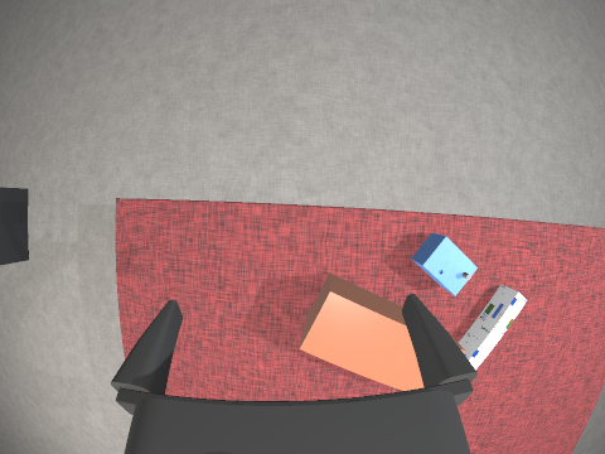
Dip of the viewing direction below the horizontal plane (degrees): 85
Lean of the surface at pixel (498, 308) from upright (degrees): 1
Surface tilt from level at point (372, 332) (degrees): 0
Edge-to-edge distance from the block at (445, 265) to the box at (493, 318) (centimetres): 8.5
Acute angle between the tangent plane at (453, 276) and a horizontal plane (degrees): 0
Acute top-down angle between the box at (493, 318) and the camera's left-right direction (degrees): 54
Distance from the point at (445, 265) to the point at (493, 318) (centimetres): 12.9
